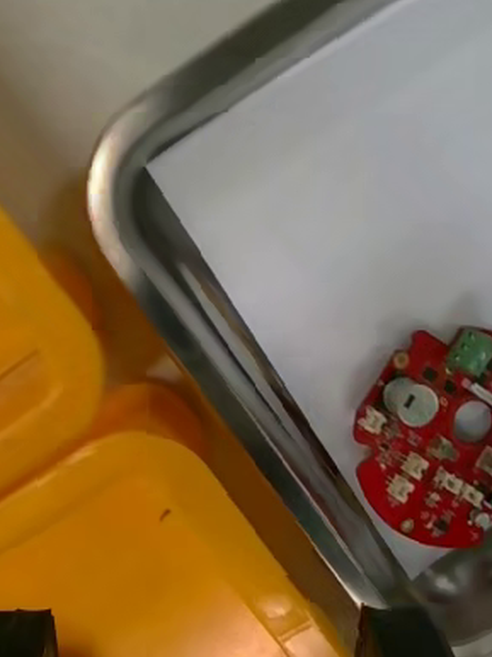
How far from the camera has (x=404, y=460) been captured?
271 millimetres

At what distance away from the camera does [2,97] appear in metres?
0.232

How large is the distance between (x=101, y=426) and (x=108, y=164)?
0.084 m

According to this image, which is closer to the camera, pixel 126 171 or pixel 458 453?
pixel 126 171

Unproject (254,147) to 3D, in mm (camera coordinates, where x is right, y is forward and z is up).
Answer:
(3, 245, 66)

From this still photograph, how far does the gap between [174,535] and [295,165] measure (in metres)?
0.158

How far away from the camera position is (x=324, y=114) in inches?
9.66

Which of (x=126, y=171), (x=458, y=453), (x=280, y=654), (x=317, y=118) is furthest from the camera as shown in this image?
(x=280, y=654)

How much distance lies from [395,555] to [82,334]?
6.98 inches

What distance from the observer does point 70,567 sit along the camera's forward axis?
0.278 metres

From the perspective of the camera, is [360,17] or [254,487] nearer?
[360,17]

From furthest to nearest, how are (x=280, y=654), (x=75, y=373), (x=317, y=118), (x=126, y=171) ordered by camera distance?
1. (x=280, y=654)
2. (x=317, y=118)
3. (x=126, y=171)
4. (x=75, y=373)

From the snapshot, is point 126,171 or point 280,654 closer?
point 126,171

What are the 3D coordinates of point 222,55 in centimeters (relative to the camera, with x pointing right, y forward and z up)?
(-0.8, 20.9, 8.6)

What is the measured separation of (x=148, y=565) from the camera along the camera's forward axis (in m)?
0.283

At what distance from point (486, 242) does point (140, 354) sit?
0.142 m

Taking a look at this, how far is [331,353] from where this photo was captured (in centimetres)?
26.8

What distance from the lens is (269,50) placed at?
0.211 m

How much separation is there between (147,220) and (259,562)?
0.401 ft

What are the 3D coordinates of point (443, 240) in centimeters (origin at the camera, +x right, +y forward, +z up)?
(7.7, 26.3, 3.4)

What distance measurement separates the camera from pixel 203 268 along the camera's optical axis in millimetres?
252

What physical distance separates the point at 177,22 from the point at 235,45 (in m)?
0.037

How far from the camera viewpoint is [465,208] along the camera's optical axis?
26.1 centimetres
